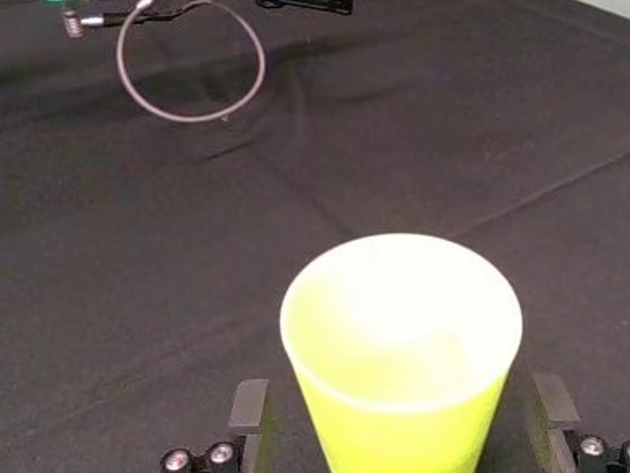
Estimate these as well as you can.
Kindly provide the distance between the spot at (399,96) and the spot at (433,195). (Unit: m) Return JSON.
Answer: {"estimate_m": 0.120}
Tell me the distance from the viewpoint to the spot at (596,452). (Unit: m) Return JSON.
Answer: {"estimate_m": 0.149}
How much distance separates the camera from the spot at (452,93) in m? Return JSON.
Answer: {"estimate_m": 0.435}
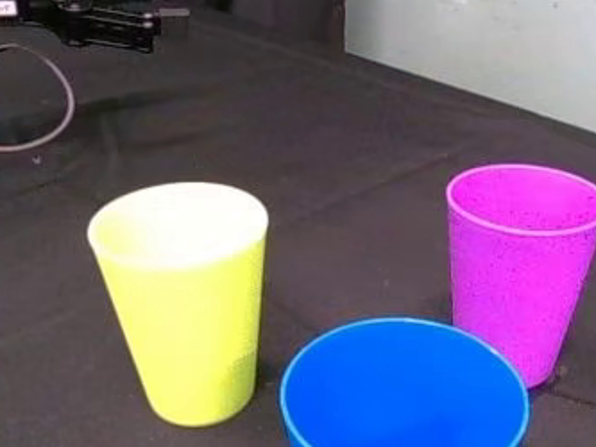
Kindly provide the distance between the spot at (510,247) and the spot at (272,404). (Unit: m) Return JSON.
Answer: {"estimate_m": 0.117}
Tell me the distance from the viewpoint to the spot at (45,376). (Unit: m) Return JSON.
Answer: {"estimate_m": 0.311}
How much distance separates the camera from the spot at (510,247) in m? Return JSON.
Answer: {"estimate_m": 0.250}
